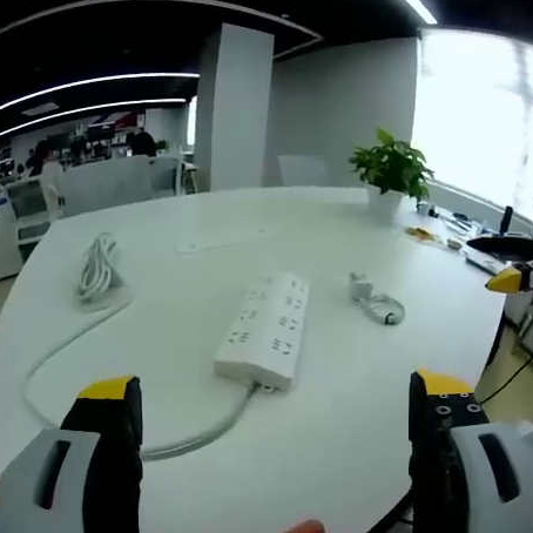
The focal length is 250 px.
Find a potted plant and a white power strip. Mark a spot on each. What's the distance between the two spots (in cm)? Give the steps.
Potted plant: pixel (392, 169), depth ≈ 80.7 cm
White power strip: pixel (264, 329), depth ≈ 29.8 cm
Difference across the image ≈ 63.9 cm
Depth difference = 80.7 − 29.8 = 50.9 cm
Straight-line distance = √(difference across the image² + depth difference²) = √(63.9² + 50.9²) = 81.7 cm
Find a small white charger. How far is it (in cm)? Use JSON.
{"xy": [361, 287], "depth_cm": 40.8}
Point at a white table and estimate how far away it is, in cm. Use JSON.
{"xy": [176, 263], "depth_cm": 49.5}
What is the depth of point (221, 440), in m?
0.19
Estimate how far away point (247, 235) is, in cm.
65.6
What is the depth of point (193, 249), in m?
0.56
